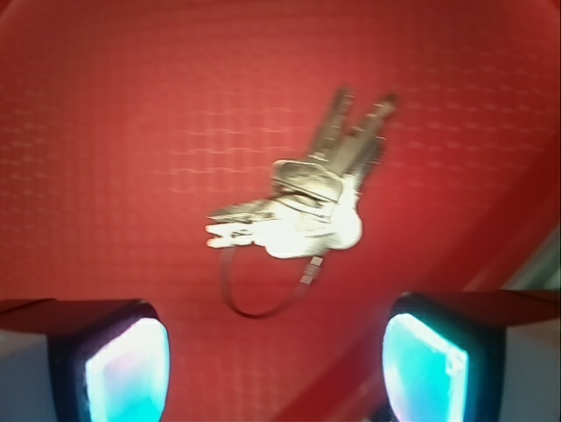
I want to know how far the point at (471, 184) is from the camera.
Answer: 0.124 meters
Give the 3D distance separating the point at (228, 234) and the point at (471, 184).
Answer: 0.112 meters
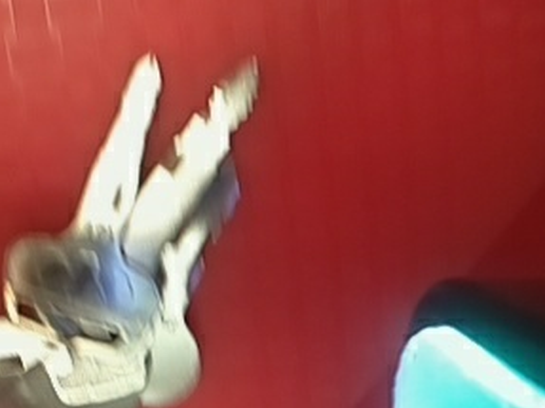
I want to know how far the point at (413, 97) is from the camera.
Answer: 0.136 meters
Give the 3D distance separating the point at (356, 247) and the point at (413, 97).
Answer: 0.033 meters
